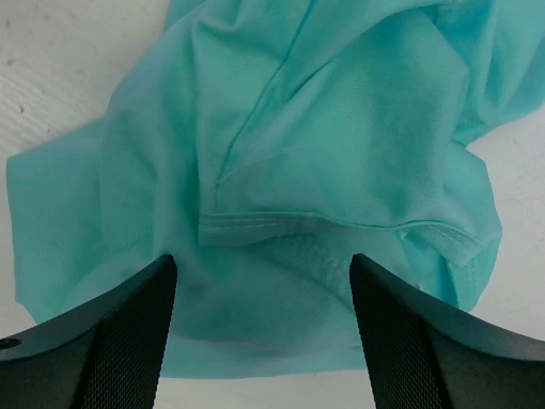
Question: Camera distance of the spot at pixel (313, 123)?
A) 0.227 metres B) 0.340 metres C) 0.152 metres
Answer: C

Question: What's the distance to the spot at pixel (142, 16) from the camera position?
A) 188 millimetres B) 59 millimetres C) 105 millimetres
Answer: A

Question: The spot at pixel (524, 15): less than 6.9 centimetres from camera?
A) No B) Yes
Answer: A

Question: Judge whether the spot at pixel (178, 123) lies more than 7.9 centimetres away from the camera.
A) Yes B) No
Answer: A

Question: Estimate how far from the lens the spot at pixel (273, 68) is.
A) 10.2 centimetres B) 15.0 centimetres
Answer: B

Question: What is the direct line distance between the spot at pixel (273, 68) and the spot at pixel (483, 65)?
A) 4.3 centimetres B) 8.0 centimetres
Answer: B

